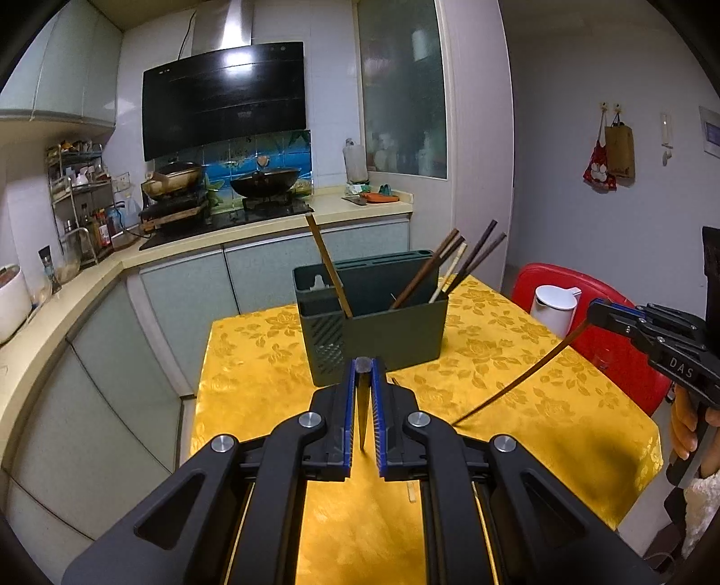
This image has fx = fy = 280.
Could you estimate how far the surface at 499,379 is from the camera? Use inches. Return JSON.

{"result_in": 15.2}

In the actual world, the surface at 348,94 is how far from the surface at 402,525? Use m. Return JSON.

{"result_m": 1.751}

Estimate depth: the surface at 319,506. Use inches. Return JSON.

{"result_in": 9.3}

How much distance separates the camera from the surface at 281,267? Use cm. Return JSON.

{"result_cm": 102.6}

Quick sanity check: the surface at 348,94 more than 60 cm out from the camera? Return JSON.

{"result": true}

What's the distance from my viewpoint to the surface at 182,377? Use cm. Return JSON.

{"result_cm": 106.8}

